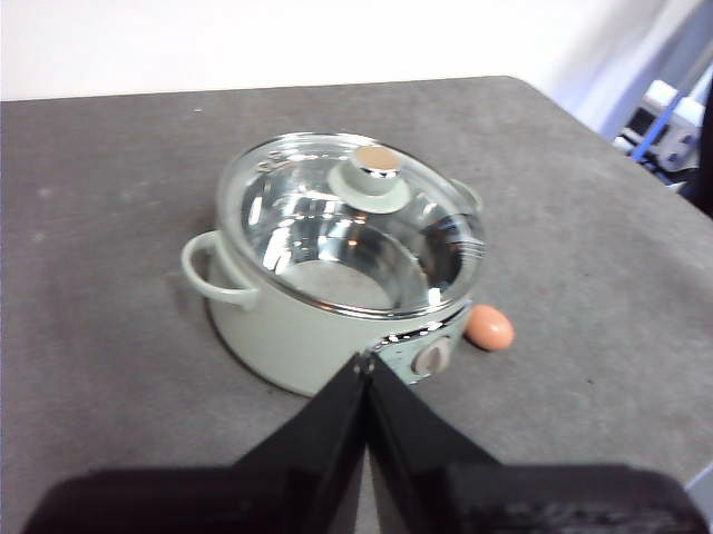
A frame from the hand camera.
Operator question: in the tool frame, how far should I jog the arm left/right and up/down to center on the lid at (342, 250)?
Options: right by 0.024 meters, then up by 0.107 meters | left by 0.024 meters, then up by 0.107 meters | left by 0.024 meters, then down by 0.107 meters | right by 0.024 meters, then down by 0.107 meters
left by 0.024 meters, then down by 0.107 meters
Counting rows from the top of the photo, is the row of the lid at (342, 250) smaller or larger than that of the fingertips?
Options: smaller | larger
smaller
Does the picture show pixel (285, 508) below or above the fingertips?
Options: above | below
below
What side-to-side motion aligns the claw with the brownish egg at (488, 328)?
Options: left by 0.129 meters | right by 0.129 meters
right by 0.129 meters
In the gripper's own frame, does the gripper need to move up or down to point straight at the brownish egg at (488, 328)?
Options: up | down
down
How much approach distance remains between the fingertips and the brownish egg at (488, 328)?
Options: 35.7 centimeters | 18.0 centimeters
35.7 centimeters
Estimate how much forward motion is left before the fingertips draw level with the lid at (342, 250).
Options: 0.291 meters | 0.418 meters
0.418 meters
